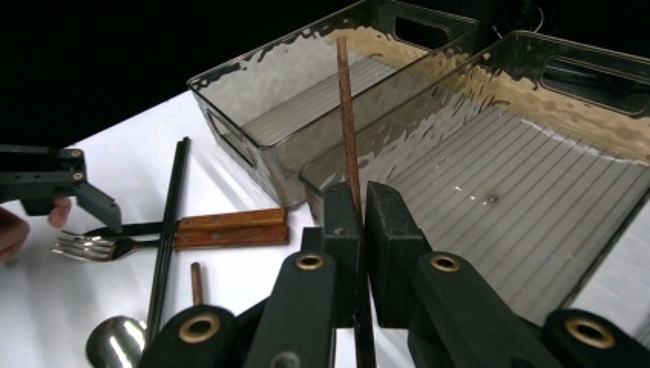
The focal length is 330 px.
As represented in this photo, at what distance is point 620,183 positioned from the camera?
26.1 centimetres

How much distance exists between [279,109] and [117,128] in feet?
0.720

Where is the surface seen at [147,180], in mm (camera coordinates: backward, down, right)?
(-354, -4, -189)

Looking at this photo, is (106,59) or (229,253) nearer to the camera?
(229,253)

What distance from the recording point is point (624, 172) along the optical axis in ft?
0.877

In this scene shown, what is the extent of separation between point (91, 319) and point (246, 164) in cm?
17.0

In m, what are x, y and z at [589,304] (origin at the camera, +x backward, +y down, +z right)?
(-0.208, 0.076, 0.166)

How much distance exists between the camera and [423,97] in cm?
26.6

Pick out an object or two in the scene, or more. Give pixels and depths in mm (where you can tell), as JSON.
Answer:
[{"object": "fork", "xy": [92, 246], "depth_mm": 295}, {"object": "chopstick", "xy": [347, 123]}]

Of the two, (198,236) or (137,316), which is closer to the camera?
(137,316)

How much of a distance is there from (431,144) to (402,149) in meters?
0.045

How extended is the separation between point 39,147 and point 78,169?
2.8 centimetres

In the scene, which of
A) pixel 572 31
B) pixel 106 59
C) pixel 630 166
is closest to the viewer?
pixel 630 166

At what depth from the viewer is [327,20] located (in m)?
0.393

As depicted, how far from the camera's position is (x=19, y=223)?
0.869ft

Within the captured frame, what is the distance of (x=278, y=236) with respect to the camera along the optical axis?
0.876ft

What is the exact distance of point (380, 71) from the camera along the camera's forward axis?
0.431 meters

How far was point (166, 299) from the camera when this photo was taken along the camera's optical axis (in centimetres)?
25.4
